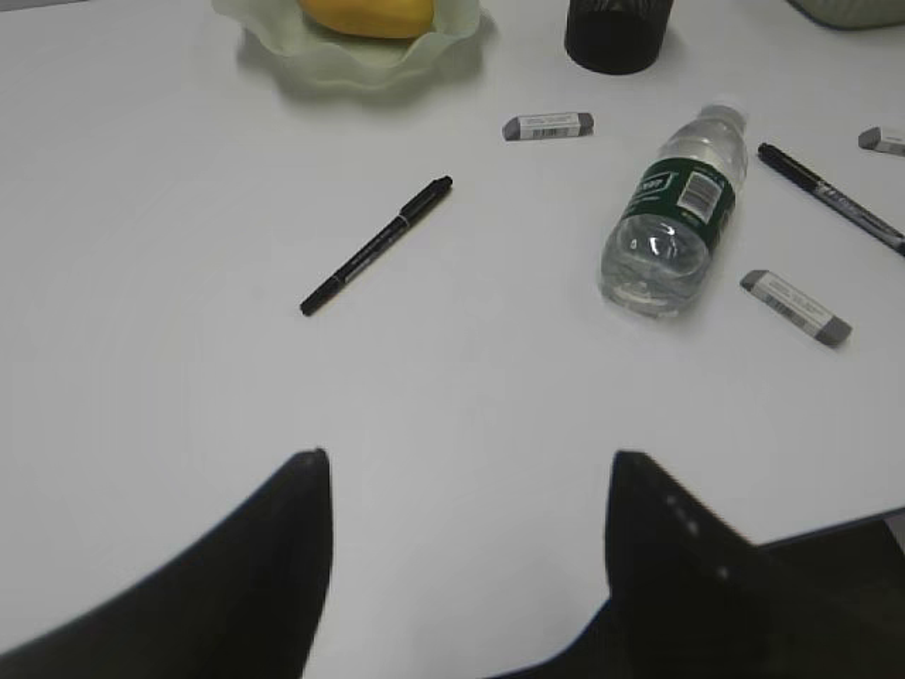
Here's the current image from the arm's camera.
[request] A hand sweeping in sideways from the left side of the frame would come level with which one first, the bottle at pixel (658, 253) or the yellow mango?
[reply] the yellow mango
[request] Held up as a printed transparency and seen from its printed side, which side of the yellow mango would the eraser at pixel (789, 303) be on, right or left?
[reply] right
[request] Ranking the objects by how close they appear to the image's bottom edge, closest first, does the eraser rank above the yellow mango?
[reply] yes
